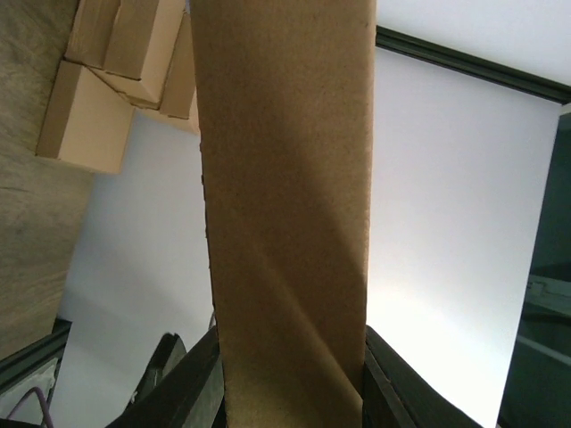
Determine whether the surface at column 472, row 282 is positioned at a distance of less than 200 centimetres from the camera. yes
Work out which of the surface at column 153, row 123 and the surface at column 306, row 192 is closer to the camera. surface at column 306, row 192
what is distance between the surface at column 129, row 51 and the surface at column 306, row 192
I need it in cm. 53.0
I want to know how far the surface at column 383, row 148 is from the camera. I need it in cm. 75.6
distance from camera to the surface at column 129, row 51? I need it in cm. 48.6
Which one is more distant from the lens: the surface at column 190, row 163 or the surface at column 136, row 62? surface at column 190, row 163
